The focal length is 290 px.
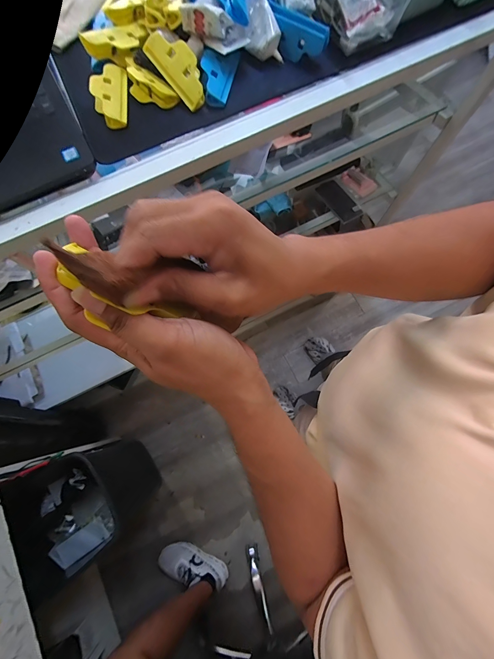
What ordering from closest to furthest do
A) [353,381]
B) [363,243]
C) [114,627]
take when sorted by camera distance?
[363,243] → [353,381] → [114,627]

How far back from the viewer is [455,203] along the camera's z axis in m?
1.57

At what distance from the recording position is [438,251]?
0.25 m

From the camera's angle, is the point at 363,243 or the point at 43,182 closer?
the point at 363,243

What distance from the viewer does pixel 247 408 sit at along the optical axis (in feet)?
0.69

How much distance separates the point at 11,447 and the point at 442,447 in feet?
3.60

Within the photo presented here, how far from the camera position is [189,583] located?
3.595 ft

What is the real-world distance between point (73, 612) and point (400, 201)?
2277 mm

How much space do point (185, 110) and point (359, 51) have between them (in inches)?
10.69

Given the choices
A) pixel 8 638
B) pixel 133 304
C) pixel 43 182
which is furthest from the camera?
pixel 8 638

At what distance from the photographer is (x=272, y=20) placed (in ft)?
1.27

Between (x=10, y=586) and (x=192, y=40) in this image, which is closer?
(x=192, y=40)

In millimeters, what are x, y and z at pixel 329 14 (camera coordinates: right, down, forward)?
(118, -451, 411)

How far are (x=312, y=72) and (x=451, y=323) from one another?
41.4cm

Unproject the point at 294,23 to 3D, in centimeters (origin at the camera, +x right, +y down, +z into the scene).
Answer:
(6.4, -41.2, 38.7)

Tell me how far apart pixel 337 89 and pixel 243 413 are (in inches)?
18.70

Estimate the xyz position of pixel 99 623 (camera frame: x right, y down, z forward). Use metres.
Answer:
(-0.545, 1.091, 1.063)

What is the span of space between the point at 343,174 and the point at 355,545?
3.160 feet

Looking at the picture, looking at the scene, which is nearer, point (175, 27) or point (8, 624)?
point (175, 27)

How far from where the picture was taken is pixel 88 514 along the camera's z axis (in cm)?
98.7

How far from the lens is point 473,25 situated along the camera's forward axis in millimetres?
429

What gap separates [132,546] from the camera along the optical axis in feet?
3.94

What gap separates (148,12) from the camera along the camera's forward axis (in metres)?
0.38
